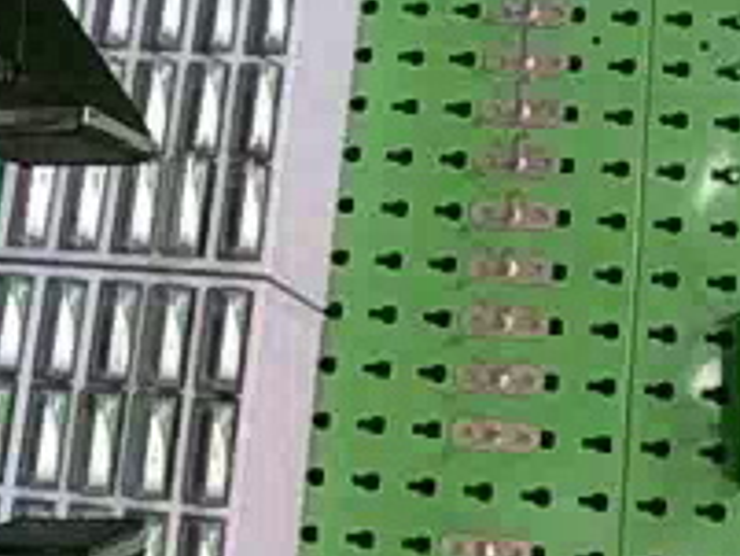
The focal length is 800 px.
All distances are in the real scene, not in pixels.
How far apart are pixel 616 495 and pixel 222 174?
405 millimetres

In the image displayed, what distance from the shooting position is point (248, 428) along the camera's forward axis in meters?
0.567

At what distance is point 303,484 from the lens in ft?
2.284

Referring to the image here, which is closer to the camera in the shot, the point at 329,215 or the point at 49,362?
the point at 49,362

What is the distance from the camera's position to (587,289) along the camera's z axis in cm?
68.4

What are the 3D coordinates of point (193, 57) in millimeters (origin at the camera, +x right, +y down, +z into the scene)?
(-130, -165, 640)

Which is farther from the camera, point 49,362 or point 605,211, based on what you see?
point 605,211

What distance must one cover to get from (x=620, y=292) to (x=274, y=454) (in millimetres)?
322

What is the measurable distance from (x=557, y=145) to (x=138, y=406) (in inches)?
16.42

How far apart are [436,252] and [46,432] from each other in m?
0.342

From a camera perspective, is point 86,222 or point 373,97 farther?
point 373,97

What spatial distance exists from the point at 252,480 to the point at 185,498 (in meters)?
0.047

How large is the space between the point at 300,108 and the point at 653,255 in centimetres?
32.2

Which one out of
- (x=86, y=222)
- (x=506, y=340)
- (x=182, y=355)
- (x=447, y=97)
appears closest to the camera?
(x=182, y=355)

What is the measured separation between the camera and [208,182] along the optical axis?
0.607 meters

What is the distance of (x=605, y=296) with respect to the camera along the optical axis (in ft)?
2.229

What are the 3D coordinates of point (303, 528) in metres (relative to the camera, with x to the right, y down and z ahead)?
(-0.059, 0.227, 0.719)

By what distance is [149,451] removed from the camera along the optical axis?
22.31 inches

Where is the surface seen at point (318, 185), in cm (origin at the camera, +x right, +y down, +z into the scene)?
(-4.1, -7.7, 69.4)

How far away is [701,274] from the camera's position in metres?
0.665

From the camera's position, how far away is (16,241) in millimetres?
637

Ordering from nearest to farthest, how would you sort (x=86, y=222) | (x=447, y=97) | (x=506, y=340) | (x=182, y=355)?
1. (x=182, y=355)
2. (x=86, y=222)
3. (x=506, y=340)
4. (x=447, y=97)

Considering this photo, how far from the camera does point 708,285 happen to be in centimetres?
67.7
